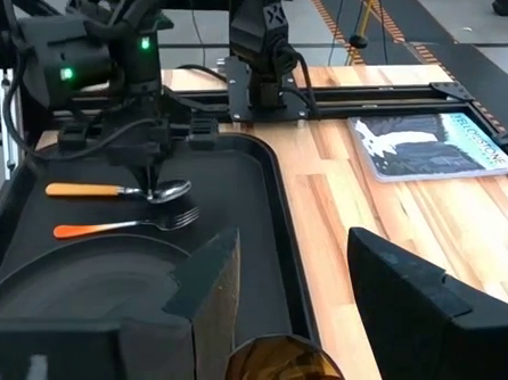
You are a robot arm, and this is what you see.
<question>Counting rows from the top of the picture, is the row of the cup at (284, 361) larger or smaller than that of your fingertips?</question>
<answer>larger</answer>
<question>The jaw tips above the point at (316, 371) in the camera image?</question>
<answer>yes</answer>
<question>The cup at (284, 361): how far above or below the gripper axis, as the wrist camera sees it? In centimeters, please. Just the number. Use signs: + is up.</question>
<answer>-17</answer>
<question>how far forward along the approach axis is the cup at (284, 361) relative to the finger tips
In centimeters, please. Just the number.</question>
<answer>11</answer>
